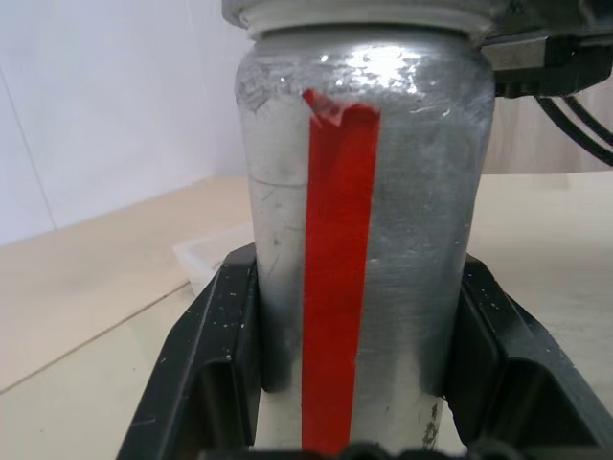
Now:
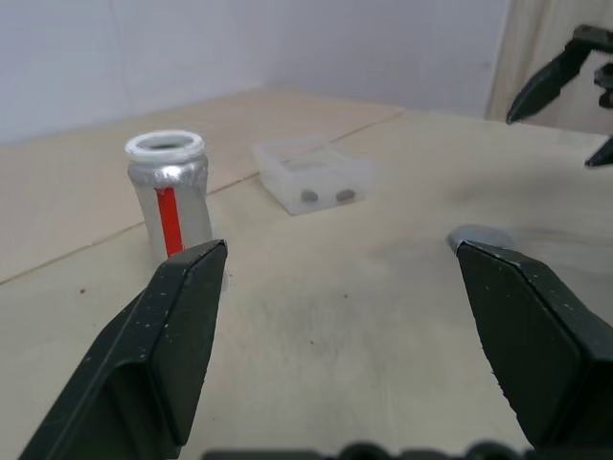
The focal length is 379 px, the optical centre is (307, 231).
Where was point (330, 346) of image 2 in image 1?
out of view
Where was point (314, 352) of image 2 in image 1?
out of view
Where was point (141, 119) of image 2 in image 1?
[66, 231]
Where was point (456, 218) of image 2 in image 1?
hidden
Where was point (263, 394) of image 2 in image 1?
out of view
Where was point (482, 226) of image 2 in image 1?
hidden
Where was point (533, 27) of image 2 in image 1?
hidden
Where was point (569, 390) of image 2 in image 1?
on the gripper
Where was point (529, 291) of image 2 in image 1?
on the gripper
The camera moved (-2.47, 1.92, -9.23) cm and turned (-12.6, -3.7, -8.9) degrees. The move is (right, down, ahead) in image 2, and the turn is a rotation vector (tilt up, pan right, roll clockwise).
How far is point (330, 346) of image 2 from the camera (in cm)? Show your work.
Match in image 1: out of view, so can't triangulate
Depth ~ 22.6 cm
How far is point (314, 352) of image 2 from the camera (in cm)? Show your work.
Match in image 1: out of view, so can't triangulate
Depth ~ 22.2 cm
